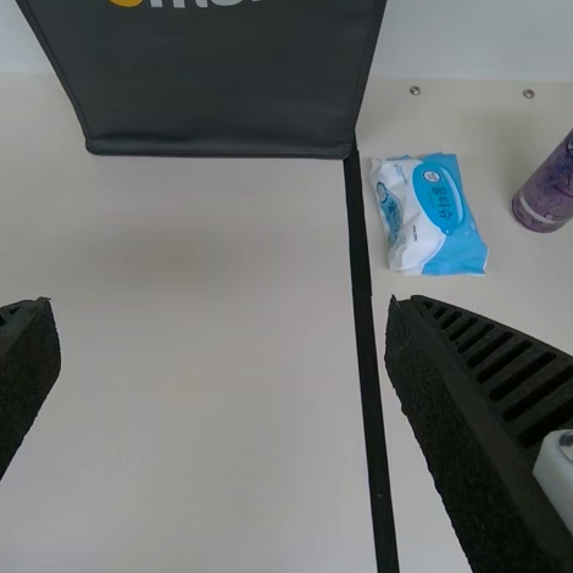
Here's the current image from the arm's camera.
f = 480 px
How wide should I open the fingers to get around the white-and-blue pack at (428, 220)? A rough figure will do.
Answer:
It's about 3 inches across.
